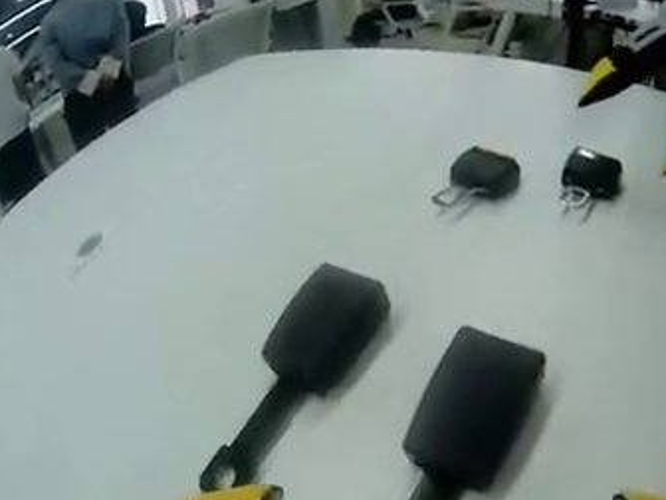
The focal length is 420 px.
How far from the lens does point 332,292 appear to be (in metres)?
0.242

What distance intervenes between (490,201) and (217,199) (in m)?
0.269

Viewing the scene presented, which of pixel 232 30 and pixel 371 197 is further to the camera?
pixel 232 30

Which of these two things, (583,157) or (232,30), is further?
(232,30)

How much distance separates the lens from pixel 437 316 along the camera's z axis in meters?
0.248

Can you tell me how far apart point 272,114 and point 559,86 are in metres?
0.418

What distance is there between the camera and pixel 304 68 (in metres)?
0.780

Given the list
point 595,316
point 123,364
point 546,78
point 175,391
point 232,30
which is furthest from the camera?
point 232,30

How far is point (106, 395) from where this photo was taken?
260mm

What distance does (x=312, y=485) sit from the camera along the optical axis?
0.185 m

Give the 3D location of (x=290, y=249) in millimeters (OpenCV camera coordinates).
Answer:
(-34, -1, 331)

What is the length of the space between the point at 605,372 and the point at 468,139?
291 mm

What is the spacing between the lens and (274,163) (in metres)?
0.457

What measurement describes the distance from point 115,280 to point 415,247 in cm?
27.7

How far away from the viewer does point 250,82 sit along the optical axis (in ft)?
2.567

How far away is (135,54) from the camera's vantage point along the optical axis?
1.723 m

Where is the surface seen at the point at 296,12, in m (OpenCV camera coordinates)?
(-0.434, -2.058, 3.284)

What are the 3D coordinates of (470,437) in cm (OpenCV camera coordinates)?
(5.7, 8.1, 16.2)

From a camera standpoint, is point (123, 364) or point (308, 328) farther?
point (123, 364)

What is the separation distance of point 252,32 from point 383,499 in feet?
5.407

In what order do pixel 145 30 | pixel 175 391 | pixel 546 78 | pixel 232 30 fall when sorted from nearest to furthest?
1. pixel 175 391
2. pixel 546 78
3. pixel 232 30
4. pixel 145 30

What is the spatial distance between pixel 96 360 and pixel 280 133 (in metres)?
0.343

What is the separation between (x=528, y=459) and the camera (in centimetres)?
16.6
